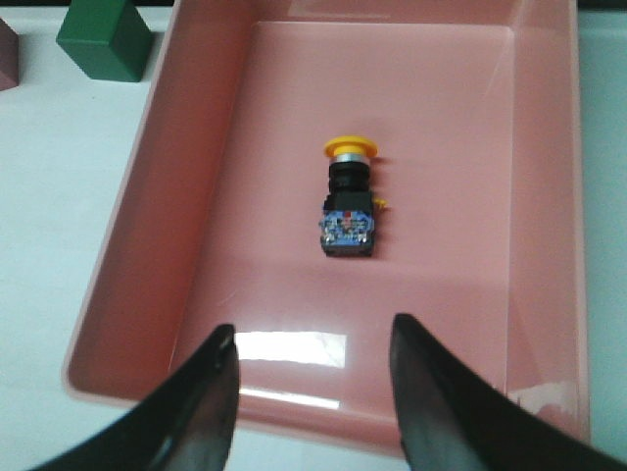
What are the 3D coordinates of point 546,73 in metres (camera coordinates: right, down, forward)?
(0.146, -0.093, 0.301)

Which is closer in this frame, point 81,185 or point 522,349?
point 522,349

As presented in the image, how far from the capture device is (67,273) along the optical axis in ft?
1.218

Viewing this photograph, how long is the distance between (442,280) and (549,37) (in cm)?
16.6

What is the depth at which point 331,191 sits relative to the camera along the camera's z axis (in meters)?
0.332

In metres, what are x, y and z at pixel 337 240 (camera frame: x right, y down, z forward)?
(0.018, 0.011, 0.314)

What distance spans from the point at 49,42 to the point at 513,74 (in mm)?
410

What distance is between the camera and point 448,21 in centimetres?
39.2

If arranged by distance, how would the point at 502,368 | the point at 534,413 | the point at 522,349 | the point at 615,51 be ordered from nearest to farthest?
the point at 534,413 < the point at 522,349 < the point at 502,368 < the point at 615,51

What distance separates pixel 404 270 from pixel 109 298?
185 millimetres

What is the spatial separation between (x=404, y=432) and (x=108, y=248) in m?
0.201

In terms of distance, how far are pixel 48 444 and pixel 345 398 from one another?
20.5 cm

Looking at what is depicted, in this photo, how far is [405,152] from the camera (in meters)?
0.361

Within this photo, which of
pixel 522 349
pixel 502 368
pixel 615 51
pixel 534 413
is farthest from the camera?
pixel 615 51

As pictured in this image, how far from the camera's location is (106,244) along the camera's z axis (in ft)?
0.838

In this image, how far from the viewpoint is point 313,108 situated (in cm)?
38.5

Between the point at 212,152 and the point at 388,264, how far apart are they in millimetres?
155

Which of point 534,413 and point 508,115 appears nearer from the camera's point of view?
point 534,413

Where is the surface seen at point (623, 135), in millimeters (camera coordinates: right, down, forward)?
(226, -63, 350)

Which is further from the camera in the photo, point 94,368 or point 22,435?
point 22,435

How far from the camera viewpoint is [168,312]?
31.5 cm

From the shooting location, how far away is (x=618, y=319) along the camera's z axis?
0.308m

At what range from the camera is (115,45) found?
0.386 m
